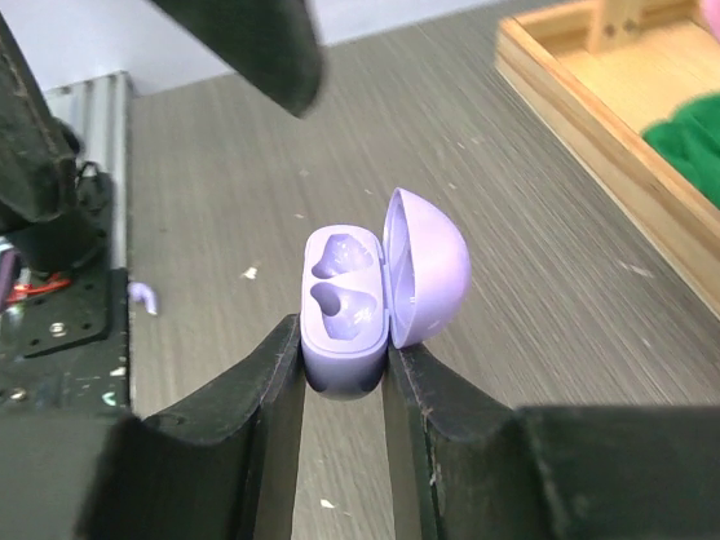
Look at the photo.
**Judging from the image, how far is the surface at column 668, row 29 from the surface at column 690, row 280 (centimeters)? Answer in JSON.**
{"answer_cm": 34.2}

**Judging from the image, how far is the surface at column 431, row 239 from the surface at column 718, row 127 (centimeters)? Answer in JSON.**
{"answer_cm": 44.0}

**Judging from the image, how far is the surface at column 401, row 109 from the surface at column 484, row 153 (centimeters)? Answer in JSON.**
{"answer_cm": 10.8}

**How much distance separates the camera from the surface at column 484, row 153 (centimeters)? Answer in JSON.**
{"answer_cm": 46.6}

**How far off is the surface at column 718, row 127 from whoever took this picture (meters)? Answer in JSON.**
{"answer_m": 0.427}

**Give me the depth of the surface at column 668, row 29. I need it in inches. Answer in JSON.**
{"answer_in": 21.4}

